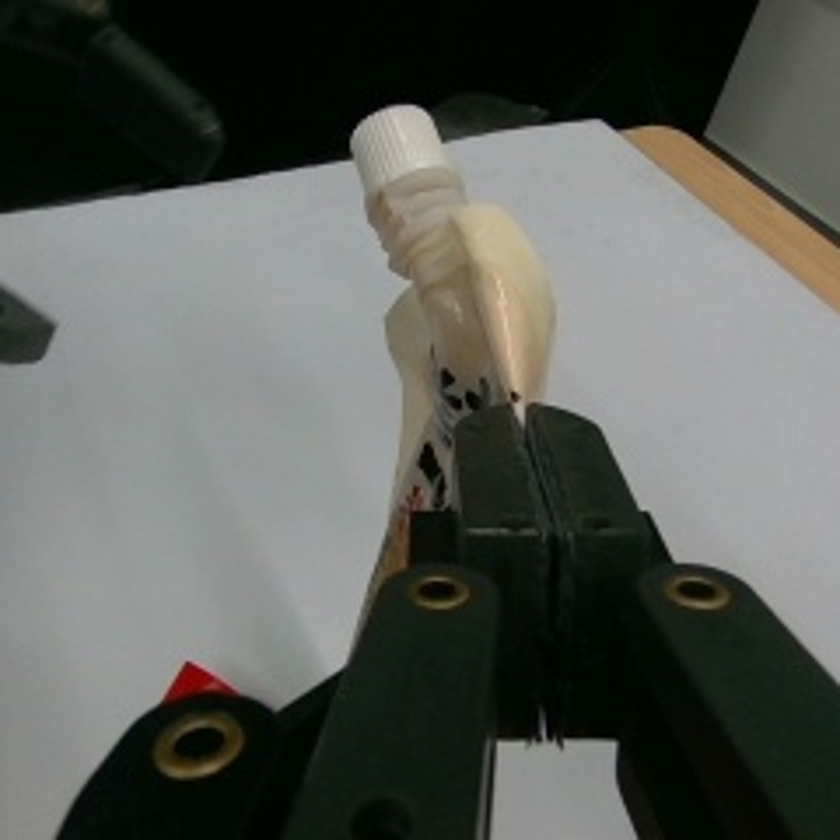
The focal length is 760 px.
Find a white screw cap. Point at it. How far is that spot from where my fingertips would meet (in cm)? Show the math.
Where the fingertips would meet: pixel (513, 463), depth ~ 11.2 cm
White screw cap: pixel (397, 134), depth ~ 12.0 cm
Forward = object depth - fingertip depth = 12.0 - 11.2 = 0.8 cm
Right of the fingertips ~ -1.8 cm
Down from the fingertips ~ -5.2 cm
Distance = sqrt(forward**2 + right**2 + down**2) = sqrt(0.8**2 + (-1.8)**2 + (-5.2)**2) = 5.6 cm
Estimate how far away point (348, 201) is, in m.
0.469
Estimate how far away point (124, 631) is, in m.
0.270
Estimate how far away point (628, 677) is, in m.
0.074
